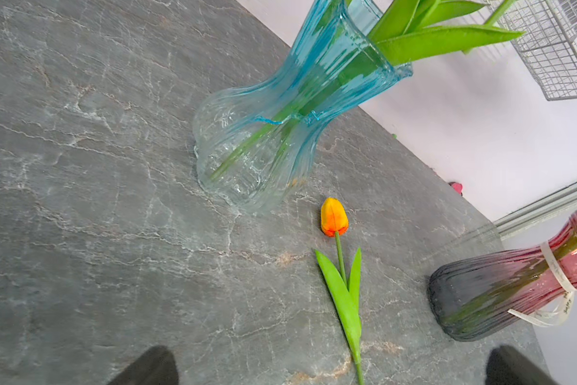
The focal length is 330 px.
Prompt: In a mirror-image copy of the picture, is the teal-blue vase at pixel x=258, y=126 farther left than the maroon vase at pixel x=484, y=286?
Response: no

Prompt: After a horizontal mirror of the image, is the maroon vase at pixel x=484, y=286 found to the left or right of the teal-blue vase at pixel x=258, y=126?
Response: left

